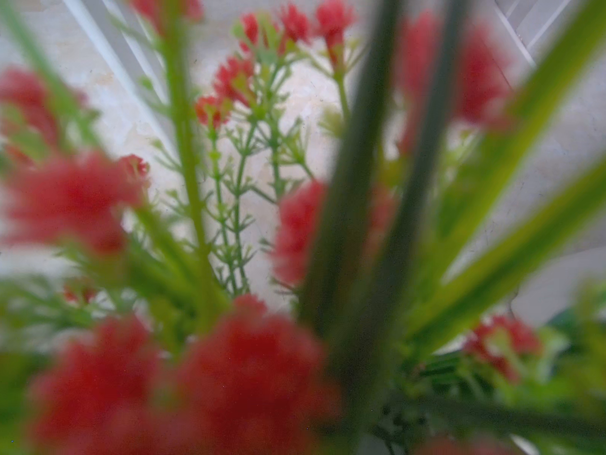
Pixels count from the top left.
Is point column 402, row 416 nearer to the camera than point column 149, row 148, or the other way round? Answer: point column 402, row 416
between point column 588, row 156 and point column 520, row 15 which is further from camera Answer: point column 520, row 15
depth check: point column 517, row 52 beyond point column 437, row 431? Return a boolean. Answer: true
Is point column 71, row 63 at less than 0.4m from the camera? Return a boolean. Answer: true
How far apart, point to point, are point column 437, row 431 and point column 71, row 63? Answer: approx. 0.327m
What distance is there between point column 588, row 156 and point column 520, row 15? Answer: approx. 0.146m
